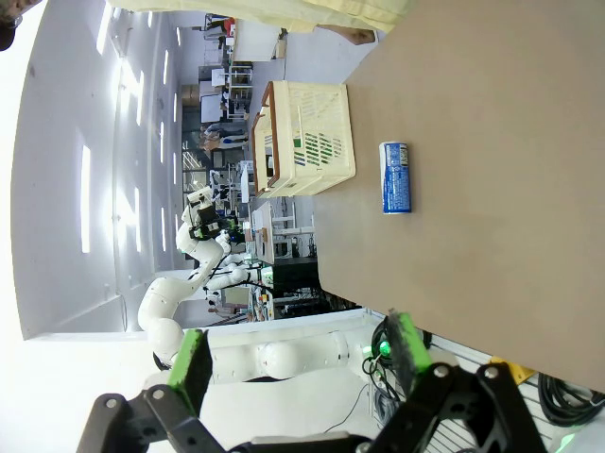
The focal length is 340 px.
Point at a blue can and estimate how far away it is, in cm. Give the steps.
Pixel: (396, 176)
Endpoints: (393, 141), (397, 213)
Span in the image = √((397 - 393)² + (213 - 141)²) = 72 px
True span ≈ 13.2 cm
Depth = focal length · true span / span in the image = 340 · 13.2 / 72 = 62.3 cm
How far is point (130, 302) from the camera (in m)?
3.825
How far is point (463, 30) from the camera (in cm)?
40.7
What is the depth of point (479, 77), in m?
0.401
